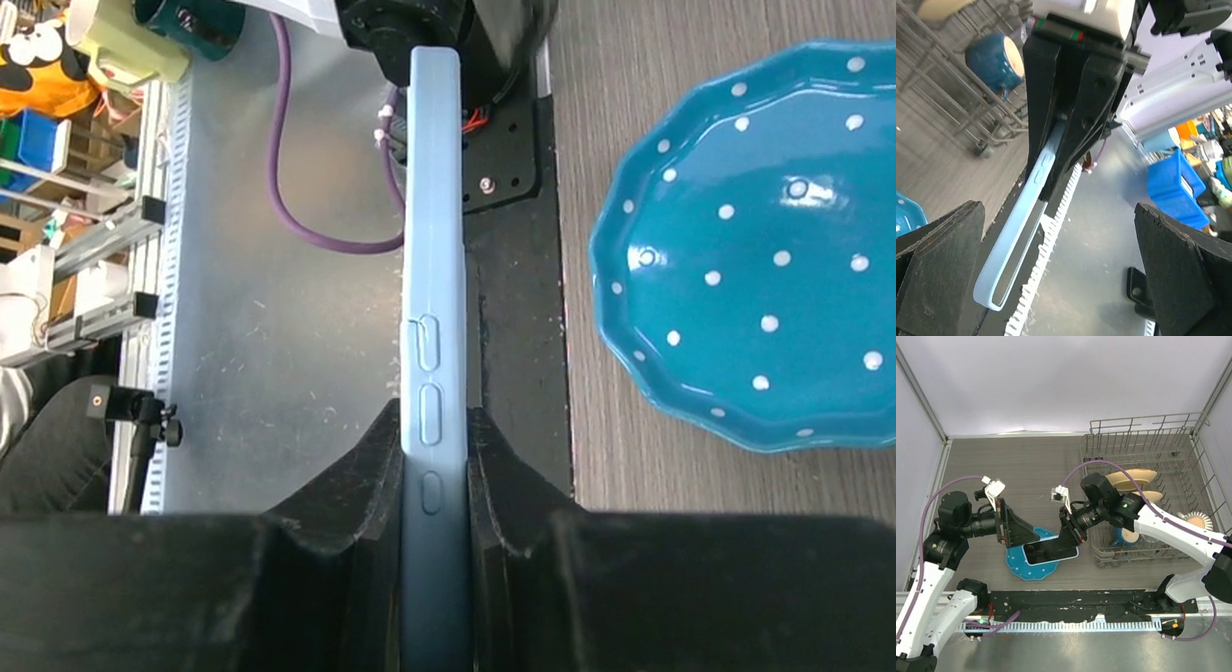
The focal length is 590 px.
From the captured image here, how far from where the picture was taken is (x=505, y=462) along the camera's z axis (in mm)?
100

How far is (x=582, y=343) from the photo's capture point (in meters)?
0.36

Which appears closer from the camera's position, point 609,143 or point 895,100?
point 895,100

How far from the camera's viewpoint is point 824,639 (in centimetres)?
3.0

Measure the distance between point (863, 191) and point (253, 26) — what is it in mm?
612

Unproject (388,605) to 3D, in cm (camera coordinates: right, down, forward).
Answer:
(-0.8, 3.6, 7.8)

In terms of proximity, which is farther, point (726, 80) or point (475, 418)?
point (726, 80)

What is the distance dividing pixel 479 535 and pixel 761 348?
0.27 meters

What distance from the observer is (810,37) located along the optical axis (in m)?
0.31

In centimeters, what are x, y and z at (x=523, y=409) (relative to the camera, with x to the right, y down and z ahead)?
(4.7, 4.6, 37.4)

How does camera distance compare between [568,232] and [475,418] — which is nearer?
[475,418]

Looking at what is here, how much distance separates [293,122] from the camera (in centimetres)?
57.4

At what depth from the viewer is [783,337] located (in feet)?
0.93

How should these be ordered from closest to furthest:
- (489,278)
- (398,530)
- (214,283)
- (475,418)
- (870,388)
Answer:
(398,530)
(475,418)
(870,388)
(489,278)
(214,283)

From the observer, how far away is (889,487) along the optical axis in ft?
0.84

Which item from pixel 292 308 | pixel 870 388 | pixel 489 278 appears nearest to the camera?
pixel 870 388

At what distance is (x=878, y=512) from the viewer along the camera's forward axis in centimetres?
25.9

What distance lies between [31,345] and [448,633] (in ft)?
3.02

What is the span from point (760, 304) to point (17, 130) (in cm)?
283.1

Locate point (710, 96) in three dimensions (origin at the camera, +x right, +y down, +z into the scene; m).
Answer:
(0.138, -0.126, 0.312)

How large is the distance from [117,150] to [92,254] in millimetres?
2235

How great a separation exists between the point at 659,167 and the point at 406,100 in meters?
0.23

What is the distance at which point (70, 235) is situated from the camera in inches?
108.71
